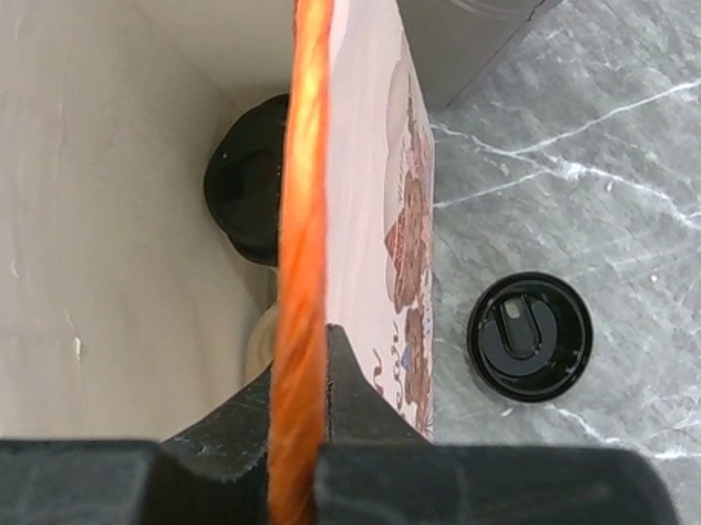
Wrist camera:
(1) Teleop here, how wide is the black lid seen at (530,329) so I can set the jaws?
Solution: It's about 8.8cm across.
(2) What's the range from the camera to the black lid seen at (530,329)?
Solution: It's roughly 42.7cm from the lens.
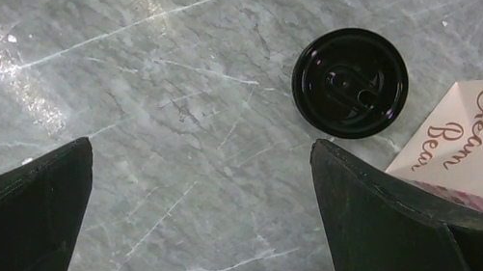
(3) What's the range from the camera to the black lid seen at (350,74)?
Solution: It's roughly 32.2cm from the lens.
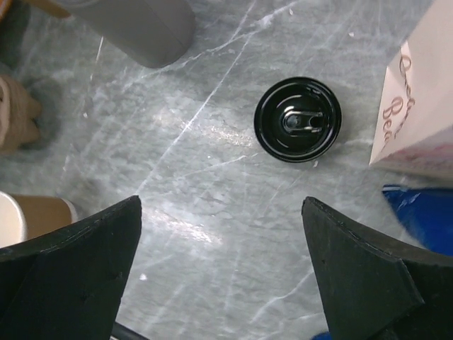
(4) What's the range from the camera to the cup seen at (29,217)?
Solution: It's roughly 31.7cm from the lens.
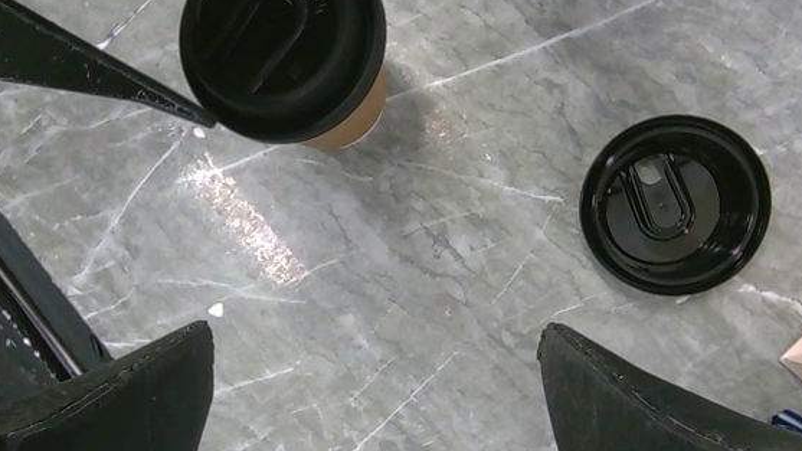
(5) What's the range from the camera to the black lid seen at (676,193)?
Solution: It's roughly 29.4cm from the lens.
